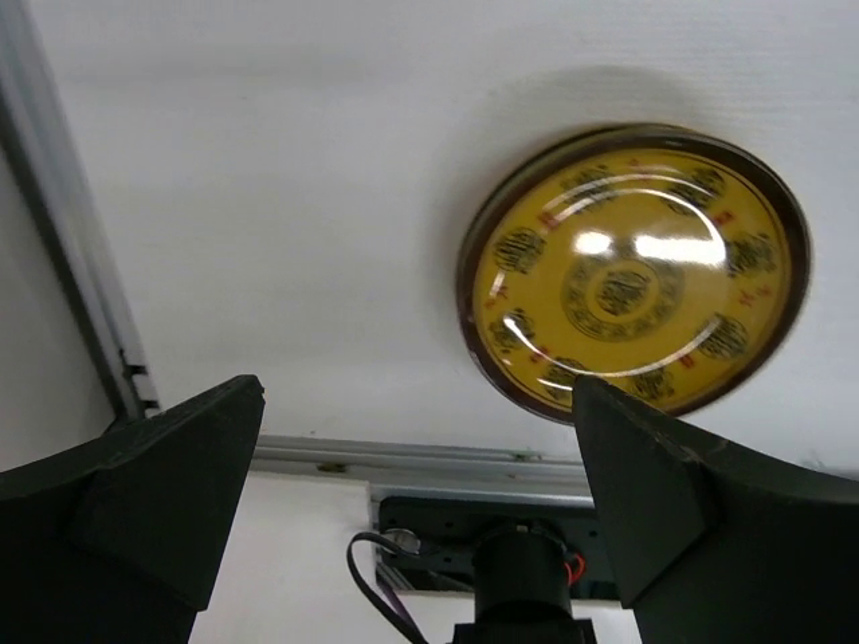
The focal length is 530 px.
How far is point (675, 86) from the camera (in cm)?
21.6
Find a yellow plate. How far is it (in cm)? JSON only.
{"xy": [639, 258], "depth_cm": 23.7}
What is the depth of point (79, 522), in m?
0.08
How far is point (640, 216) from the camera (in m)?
0.23
